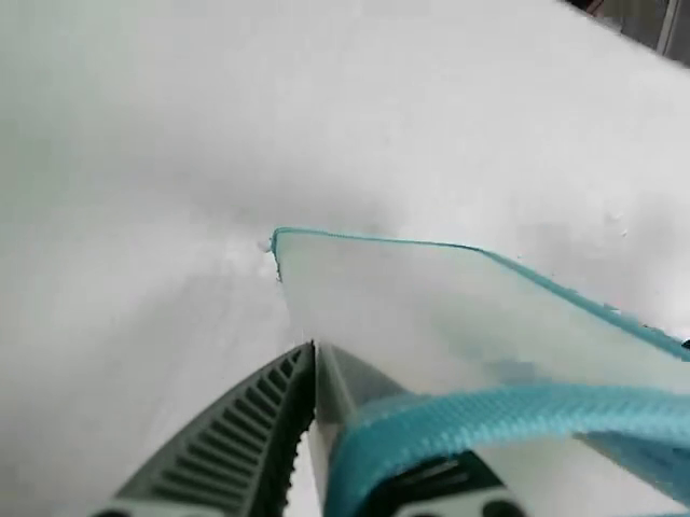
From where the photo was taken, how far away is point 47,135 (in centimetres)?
33.0

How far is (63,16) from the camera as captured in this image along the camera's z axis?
0.35 m

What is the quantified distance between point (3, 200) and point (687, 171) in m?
0.51

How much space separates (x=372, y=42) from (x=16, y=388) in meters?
0.34

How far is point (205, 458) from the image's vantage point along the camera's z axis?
0.09 meters

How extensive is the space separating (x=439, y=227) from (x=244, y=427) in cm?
27.8

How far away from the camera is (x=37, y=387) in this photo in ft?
0.98

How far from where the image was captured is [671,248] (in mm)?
378

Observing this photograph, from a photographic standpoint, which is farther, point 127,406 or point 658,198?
point 658,198

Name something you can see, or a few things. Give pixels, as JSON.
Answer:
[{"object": "pouch", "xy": [431, 312]}]

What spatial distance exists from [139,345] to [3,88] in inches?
7.92

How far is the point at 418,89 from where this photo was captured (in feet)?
1.23

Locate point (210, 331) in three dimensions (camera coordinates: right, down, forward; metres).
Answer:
(-0.088, 0.045, 0.320)

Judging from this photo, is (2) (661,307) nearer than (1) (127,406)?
No

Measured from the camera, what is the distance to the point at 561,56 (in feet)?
1.30

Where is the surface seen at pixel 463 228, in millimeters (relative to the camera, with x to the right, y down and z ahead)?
(87, -25, 357)

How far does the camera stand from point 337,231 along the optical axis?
344mm
